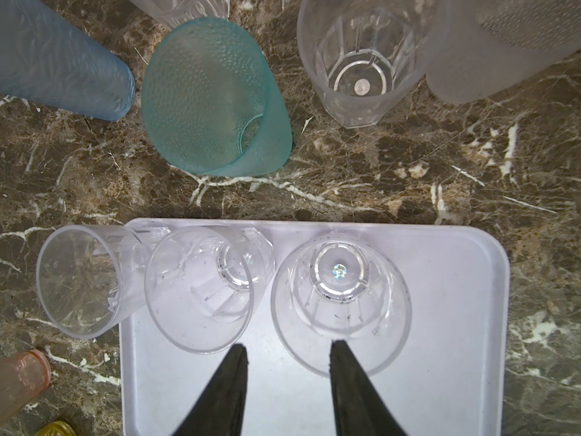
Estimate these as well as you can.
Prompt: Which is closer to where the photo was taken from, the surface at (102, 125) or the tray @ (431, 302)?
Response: tray @ (431, 302)

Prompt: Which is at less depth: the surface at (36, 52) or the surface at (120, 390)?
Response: surface at (36, 52)

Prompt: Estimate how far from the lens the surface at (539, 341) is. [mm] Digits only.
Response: 207

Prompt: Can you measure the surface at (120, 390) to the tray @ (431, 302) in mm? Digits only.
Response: 373

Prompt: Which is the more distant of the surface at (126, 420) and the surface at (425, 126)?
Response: surface at (126, 420)

